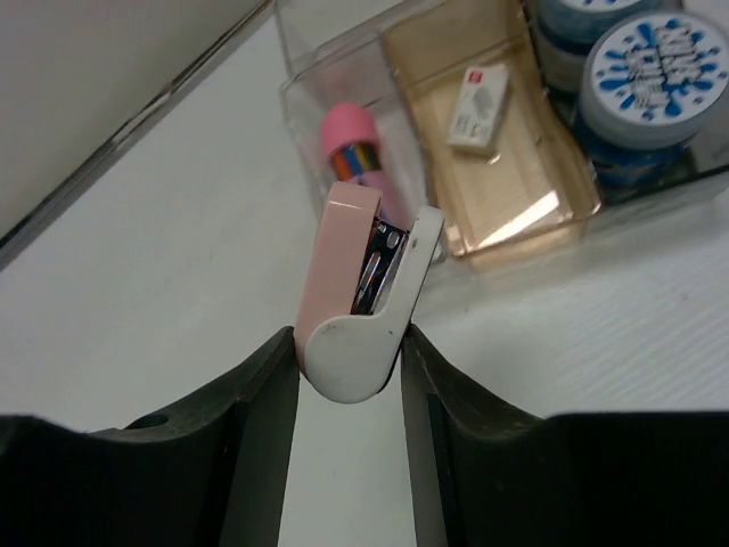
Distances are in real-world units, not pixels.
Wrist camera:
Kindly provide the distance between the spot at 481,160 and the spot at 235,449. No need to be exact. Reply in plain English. Measured point to point, the spot at 481,160 and the spot at 235,449 are 0.28 meters apart.
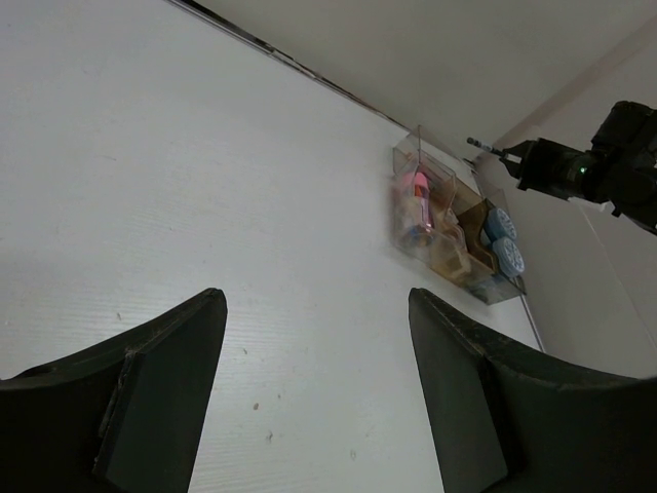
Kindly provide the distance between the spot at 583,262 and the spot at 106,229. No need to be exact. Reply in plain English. Measured point to point, the spot at 583,262 and the spot at 106,229 are 0.76 meters apart.
